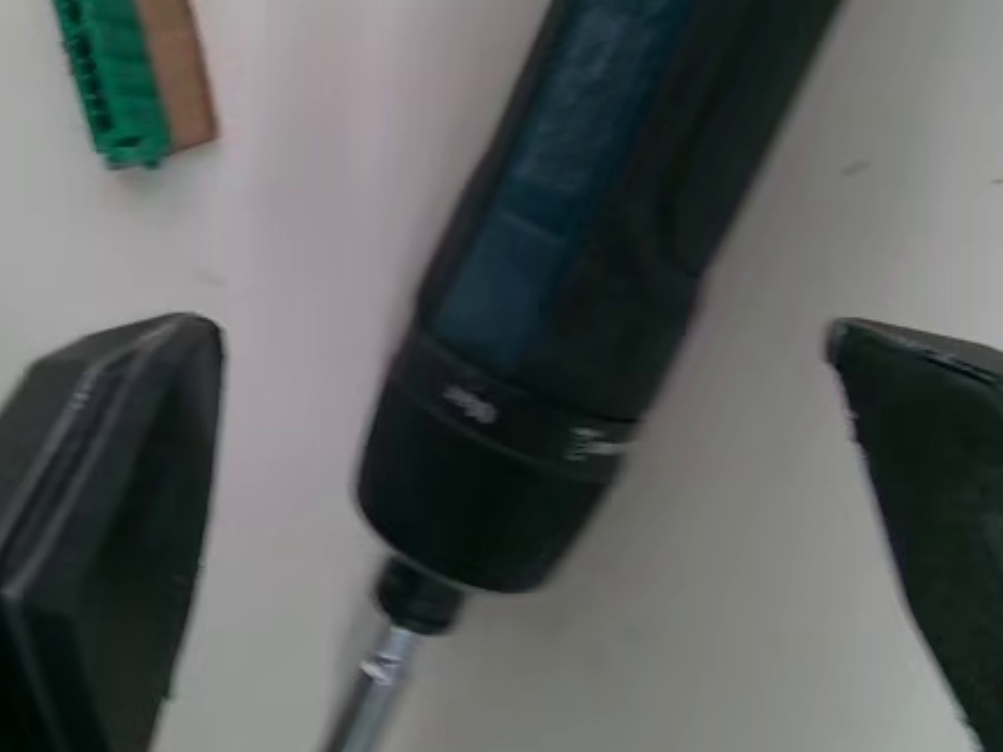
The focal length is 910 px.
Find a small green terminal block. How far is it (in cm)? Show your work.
Position in the image: (93, 1)
Edges: (65, 49), (140, 28)
Size in the image = √((140 - 65)² + (49 - 28)²) = 78 px
Physical size ≈ 1.4 cm
Depth = focal length × physical size / size in the image = 910 × 1.4 / 78 = 16.3 cm
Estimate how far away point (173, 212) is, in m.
0.177
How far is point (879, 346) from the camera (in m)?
0.090
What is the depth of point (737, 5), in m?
0.111
